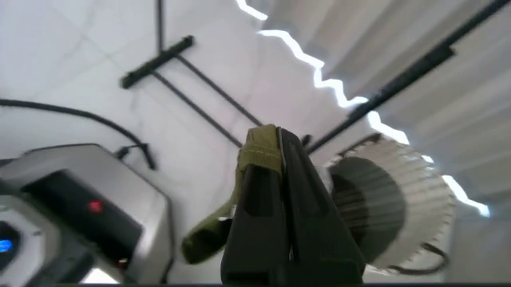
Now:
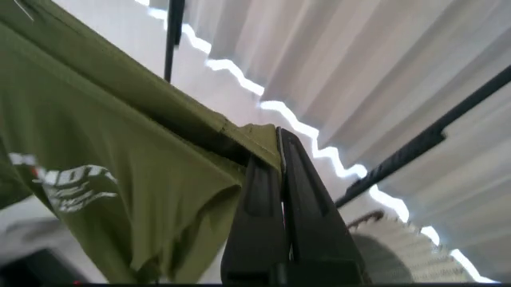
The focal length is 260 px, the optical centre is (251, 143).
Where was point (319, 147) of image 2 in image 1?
[323, 78]
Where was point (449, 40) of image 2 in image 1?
out of view
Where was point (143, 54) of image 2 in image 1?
out of view
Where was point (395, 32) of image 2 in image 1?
out of view
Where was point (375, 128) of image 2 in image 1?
[381, 56]
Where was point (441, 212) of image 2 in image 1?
[437, 140]
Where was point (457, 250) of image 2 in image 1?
[447, 176]
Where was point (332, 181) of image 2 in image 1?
[333, 110]
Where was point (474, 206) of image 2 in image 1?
[471, 134]
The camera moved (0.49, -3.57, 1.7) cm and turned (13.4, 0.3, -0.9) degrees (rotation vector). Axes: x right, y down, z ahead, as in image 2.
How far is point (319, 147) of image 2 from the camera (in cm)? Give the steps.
Match in image 1: (323, 78)
Lens distortion: small
Without the rotation = (323, 78) rotated by (-13.4, -0.3, 0.9) degrees = (320, 141)
Parallax in y = 141 - 147 = -6 px, too small to triangulate
Depth by eye ≈ 141.4 cm
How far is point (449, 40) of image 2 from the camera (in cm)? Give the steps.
Match in image 1: out of view, so can't triangulate
Depth by eye ≈ 87.6 cm
